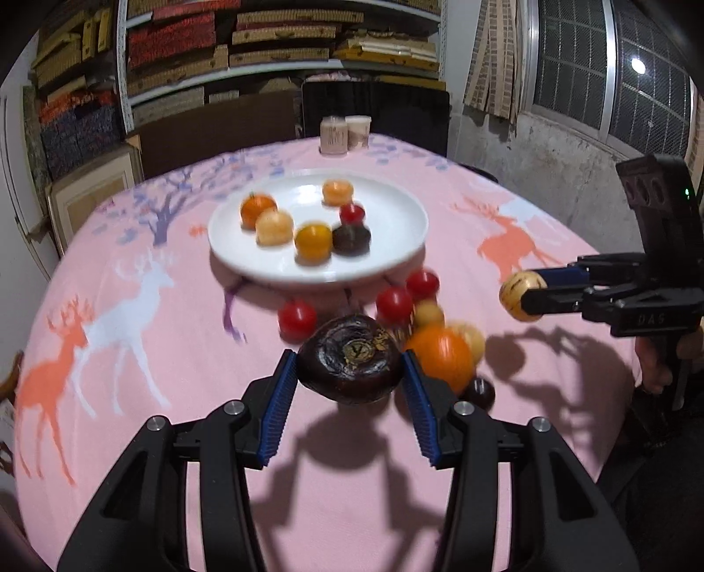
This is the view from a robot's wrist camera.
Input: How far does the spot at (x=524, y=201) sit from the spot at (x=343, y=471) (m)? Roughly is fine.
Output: 0.53
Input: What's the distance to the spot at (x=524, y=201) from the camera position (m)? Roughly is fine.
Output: 0.43
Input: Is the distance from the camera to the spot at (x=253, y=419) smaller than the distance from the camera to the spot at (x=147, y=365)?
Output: Yes
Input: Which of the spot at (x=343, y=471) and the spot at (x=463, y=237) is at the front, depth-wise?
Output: spot at (x=343, y=471)
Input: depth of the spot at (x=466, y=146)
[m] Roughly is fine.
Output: 1.54
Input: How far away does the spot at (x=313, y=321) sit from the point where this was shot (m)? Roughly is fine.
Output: 0.21
